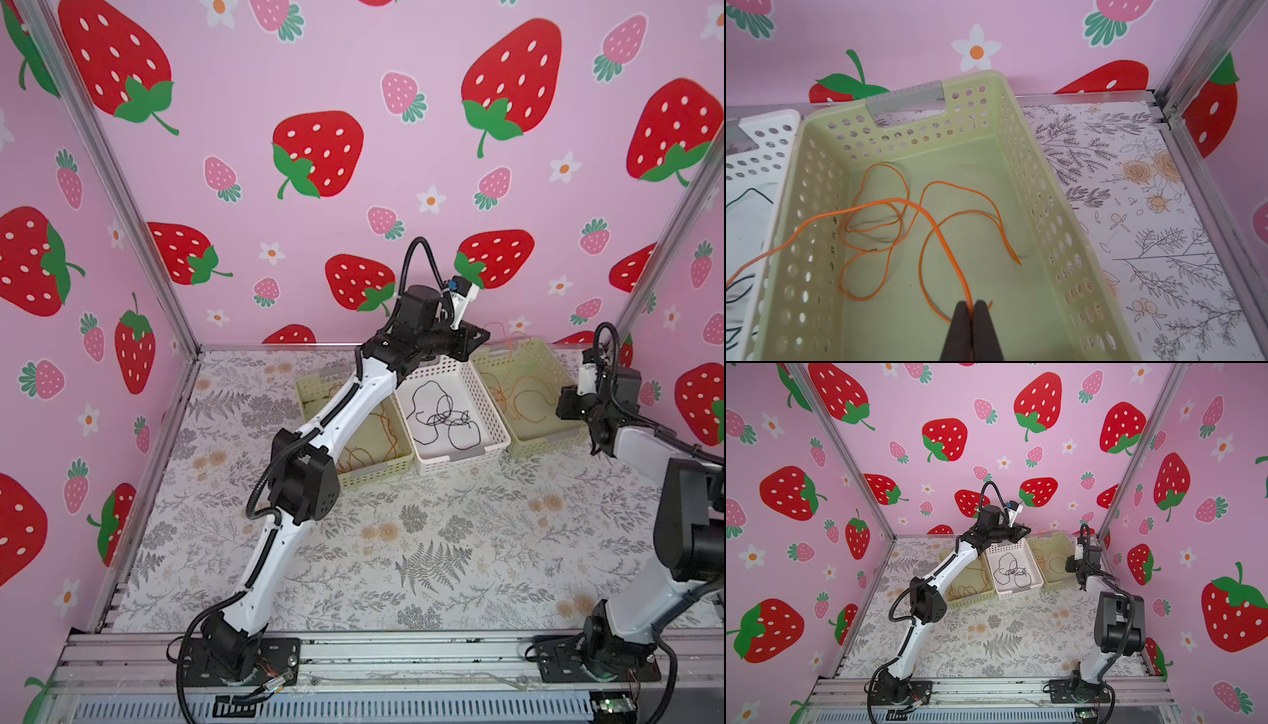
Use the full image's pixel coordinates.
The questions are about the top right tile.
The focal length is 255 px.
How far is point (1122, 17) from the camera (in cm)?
29.9
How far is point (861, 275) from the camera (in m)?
0.24
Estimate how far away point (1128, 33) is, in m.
0.31
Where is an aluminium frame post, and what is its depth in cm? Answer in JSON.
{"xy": [1201, 70], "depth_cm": 31.3}
